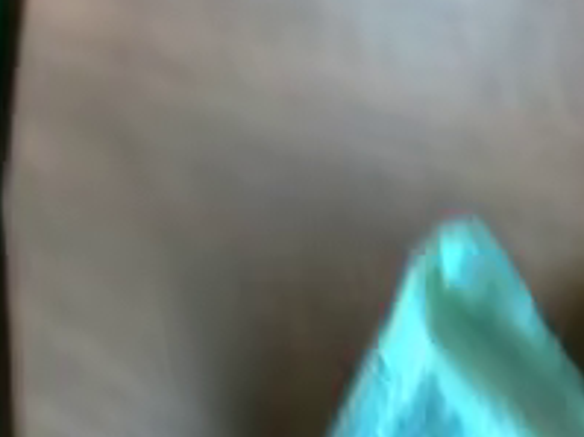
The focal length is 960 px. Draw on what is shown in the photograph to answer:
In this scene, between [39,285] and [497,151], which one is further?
[39,285]

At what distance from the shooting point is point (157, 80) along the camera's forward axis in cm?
19.8

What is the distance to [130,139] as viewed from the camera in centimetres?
20.4

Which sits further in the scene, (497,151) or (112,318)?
(112,318)

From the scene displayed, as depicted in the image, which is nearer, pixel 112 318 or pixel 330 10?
pixel 330 10

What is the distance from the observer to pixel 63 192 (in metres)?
0.219

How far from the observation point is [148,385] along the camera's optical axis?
20.4cm

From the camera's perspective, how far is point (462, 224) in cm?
15.7

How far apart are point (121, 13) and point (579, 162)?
10.6 cm

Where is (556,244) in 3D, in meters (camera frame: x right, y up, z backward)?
(0.040, -0.004, -0.148)

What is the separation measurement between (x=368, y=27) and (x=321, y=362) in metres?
0.061

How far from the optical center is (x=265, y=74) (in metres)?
0.181

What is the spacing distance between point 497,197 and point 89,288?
0.332 ft

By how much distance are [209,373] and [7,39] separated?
9.9 cm

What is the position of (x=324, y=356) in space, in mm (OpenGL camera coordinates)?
(6, -25, -175)

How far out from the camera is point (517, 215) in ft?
0.497

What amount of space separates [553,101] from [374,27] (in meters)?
0.035

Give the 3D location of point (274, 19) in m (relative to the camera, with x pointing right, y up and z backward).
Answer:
(-0.004, 0.037, -0.179)

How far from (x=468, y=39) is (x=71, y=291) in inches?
4.37

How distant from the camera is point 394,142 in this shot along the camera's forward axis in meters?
0.165

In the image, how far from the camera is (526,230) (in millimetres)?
151
